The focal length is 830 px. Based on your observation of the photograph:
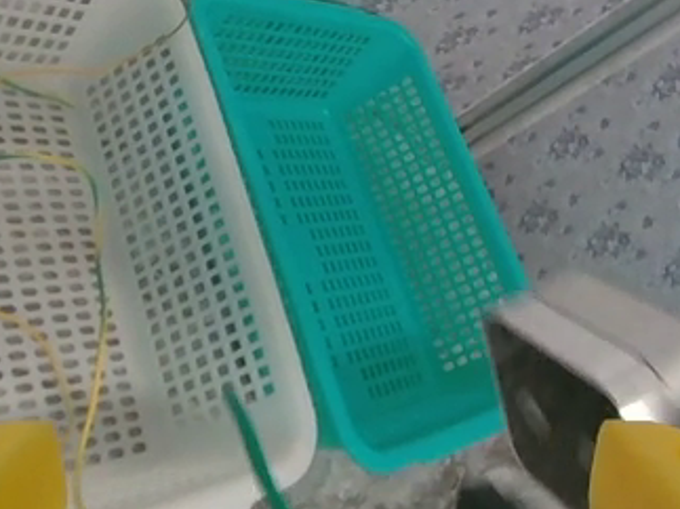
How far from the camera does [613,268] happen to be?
85.4 centimetres

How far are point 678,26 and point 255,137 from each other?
448mm

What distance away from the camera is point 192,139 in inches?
20.69

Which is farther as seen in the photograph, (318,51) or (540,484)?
(318,51)

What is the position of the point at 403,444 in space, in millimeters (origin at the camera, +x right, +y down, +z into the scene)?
(38, 116, 528)

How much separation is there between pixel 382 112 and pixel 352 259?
14.4cm

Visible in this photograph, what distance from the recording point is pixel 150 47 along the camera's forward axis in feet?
1.791

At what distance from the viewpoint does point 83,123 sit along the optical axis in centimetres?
57.1

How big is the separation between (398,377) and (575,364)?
55.7 centimetres

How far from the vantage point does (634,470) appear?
3.37 inches

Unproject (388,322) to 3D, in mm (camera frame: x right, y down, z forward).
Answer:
(41, 57, 718)

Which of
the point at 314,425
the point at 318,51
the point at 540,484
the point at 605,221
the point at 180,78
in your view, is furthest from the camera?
the point at 605,221

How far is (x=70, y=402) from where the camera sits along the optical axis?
1.613 ft

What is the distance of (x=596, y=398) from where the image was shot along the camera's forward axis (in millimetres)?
144

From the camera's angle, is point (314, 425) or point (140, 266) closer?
point (314, 425)

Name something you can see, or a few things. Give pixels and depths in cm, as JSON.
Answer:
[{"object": "white basket", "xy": [190, 263], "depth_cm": 52.2}]

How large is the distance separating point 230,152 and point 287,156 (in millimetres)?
204

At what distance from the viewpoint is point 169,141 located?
0.537 m
